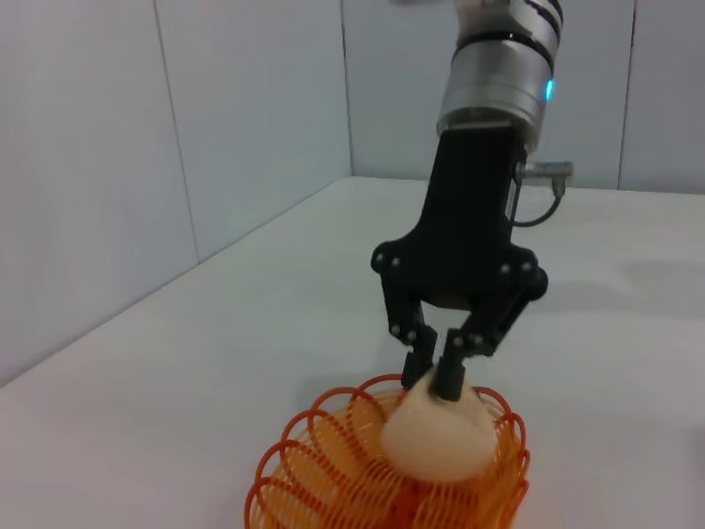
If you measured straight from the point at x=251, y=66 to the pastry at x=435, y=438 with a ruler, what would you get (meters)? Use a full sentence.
Going straight from the point at x=251, y=66 to the pastry at x=435, y=438 covers 0.557 meters.
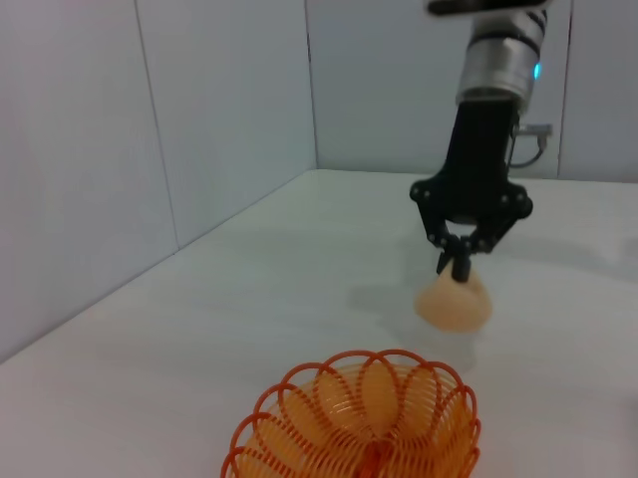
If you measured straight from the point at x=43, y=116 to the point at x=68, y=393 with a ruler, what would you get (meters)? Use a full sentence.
Going straight from the point at x=43, y=116 to the point at x=68, y=393 covers 0.242 meters.
